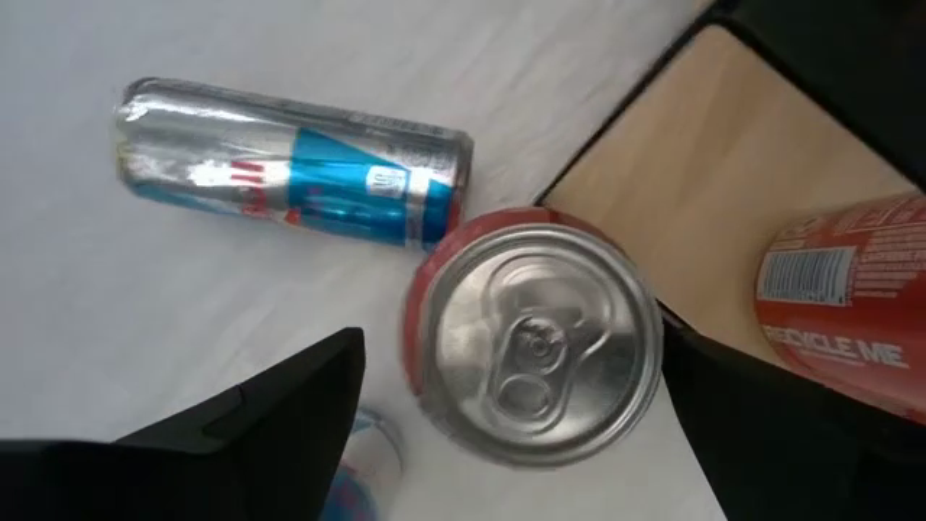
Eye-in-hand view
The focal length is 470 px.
### To crop this photo so the upright red can at [534, 336] stays in but the slim silver-blue can at [290, 159] is cut off, which side should I trim from, left or right?
Left

### To widen the gap between the upright red can at [534, 336] and the slim silver-blue can at [290, 159] by nudging only the slim silver-blue can at [290, 159], which side of the slim silver-blue can at [290, 159] do you touch, right or left, in the camera's view?
Right

### Which of the slim silver-blue can at [290, 159] or the upright red can at [534, 336] sits with a smaller gap to the image's upper border?
The slim silver-blue can

